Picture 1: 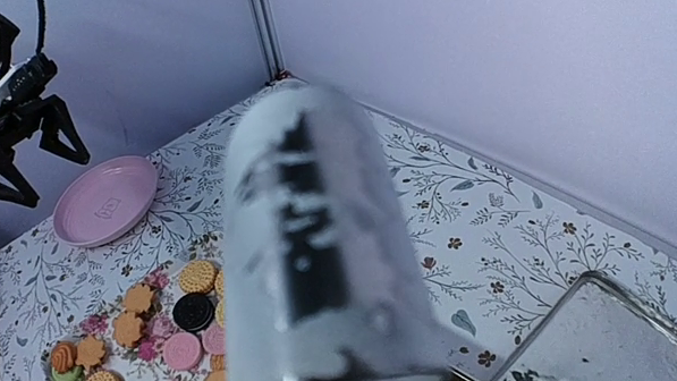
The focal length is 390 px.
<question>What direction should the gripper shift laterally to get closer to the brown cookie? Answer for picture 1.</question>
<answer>left</answer>
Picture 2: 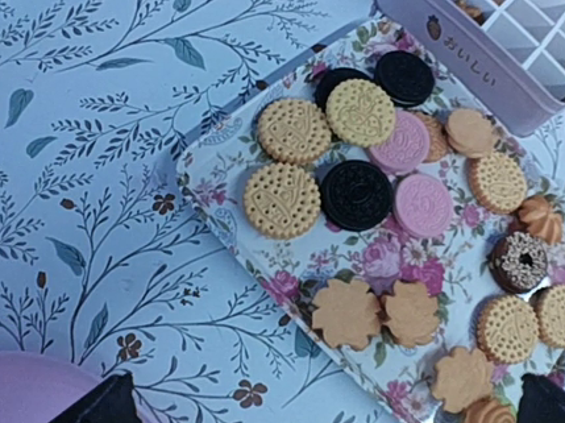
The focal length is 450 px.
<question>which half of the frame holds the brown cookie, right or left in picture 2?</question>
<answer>right</answer>
